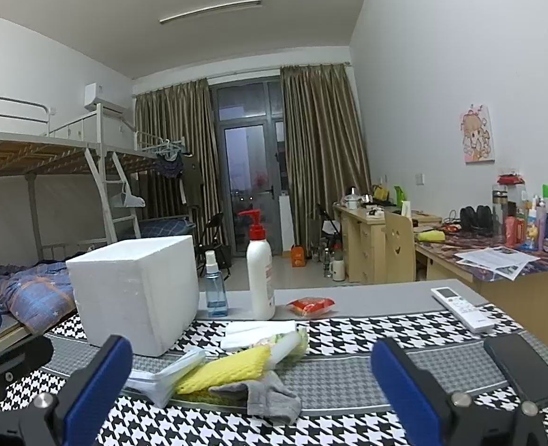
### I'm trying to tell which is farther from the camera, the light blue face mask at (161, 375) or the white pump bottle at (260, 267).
white pump bottle

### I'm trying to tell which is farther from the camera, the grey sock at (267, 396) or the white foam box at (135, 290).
white foam box

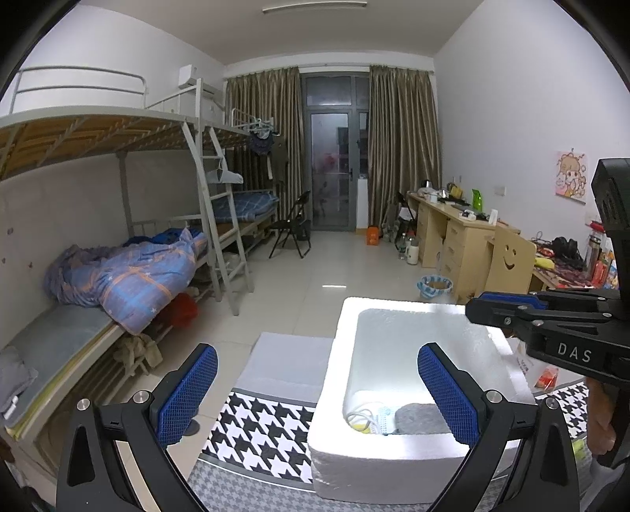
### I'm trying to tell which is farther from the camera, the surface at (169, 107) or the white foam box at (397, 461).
surface at (169, 107)

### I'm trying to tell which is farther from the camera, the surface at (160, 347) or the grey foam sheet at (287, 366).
surface at (160, 347)

